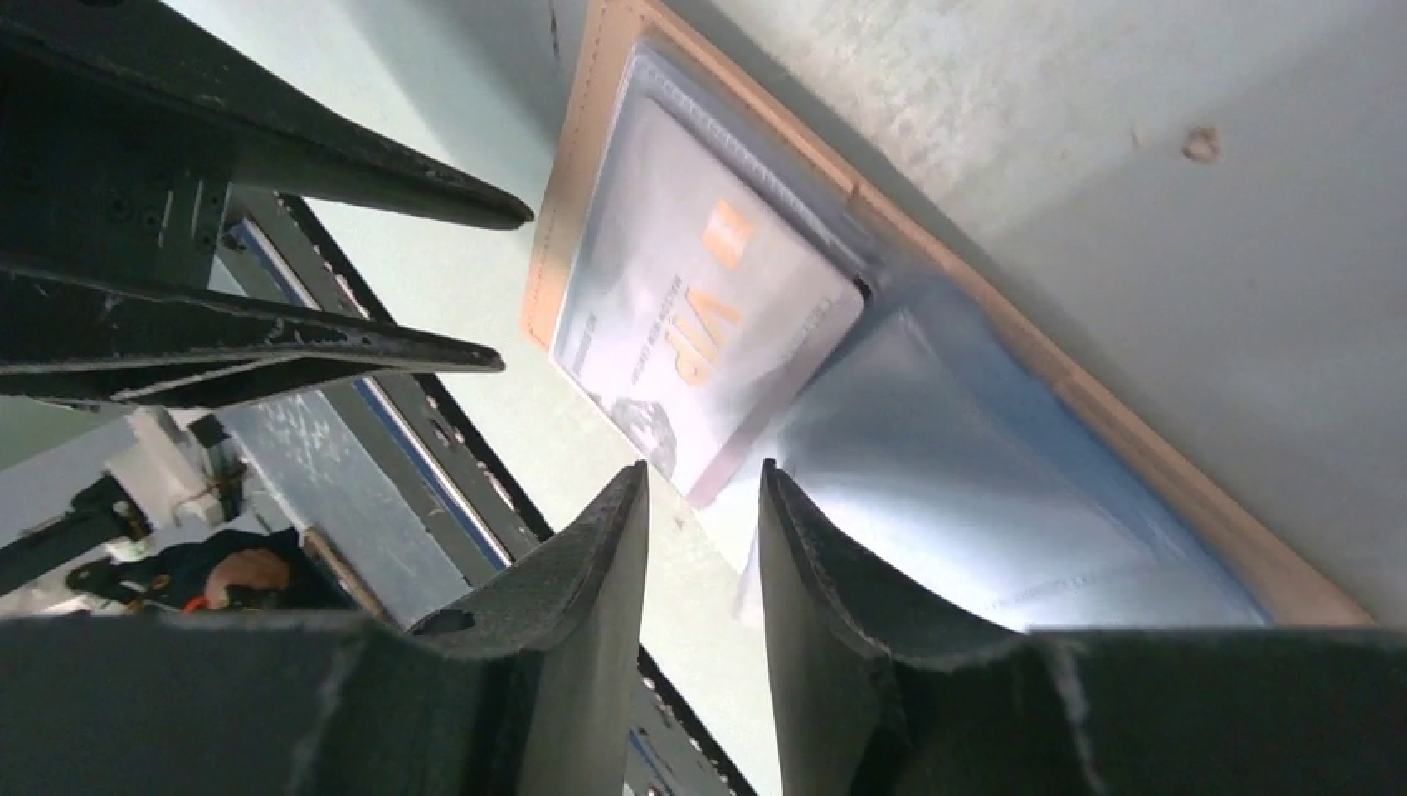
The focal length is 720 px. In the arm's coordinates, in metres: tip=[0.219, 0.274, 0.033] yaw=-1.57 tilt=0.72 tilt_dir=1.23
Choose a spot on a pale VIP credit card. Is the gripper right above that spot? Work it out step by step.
Pale VIP credit card: pixel (710, 307)
Going straight down, the gripper lands at: (735, 450)
Error right in the image: about -0.007 m
Error up in the image: about 0.034 m
Image right, in the arm's axes = (cos(yaw), sin(yaw)) = (cos(-1.57), sin(-1.57)) = (0.001, -1.000)
Image up, in the arm's axes = (-sin(yaw), cos(yaw)) = (1.000, 0.001)
Move = error right * image right + error up * image up = -0.007 * (0.001, -1.000) + 0.034 * (1.000, 0.001) = (0.034, 0.007) m
New position = tip + move = (0.219, 0.274) + (0.034, 0.007) = (0.253, 0.281) m
Length of the move = sqrt(0.034^2 + 0.007^2) = 0.035 m
Lined up (within 0.02 m)? 0.035 >= 0.02, so no
